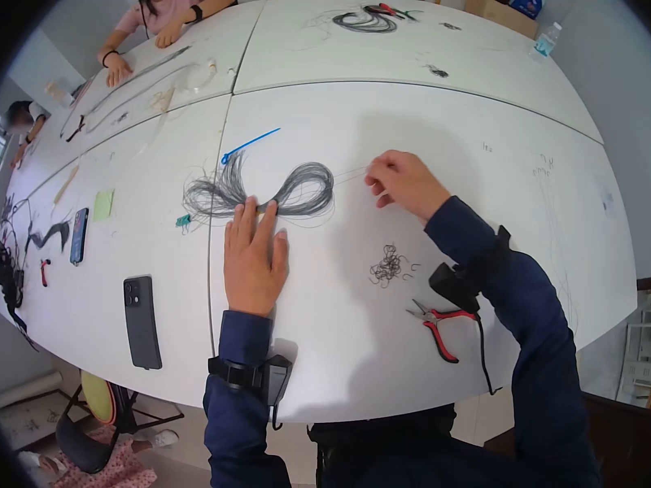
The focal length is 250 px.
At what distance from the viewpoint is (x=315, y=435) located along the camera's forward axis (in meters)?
0.467

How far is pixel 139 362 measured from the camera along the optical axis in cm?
31.9

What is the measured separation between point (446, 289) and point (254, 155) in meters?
0.355

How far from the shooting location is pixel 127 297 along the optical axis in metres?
0.345

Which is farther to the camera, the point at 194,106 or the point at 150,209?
the point at 194,106

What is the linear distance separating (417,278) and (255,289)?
22.4cm

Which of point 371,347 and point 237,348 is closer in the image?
point 237,348

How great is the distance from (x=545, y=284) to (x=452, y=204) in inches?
6.16

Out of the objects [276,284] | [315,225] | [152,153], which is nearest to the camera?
[276,284]

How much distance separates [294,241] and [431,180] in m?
0.203

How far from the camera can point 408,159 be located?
0.287 meters

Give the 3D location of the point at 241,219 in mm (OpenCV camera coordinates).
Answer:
(-121, -36, 344)

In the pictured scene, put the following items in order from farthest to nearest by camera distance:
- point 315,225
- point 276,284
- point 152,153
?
point 152,153
point 315,225
point 276,284

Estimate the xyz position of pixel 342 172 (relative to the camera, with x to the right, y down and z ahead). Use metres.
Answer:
(0.025, -0.111, 0.375)

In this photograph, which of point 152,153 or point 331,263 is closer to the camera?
point 331,263

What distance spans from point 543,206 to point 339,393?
1.728ft

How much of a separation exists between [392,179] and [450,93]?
34.7 cm

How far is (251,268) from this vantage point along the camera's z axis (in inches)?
12.15

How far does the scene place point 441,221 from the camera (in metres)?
0.261

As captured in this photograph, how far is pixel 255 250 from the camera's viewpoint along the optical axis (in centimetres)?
31.9

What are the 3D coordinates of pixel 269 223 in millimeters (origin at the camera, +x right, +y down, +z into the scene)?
(-79, -29, 343)

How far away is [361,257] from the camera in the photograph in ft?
1.142

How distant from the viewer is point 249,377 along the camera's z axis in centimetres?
27.6
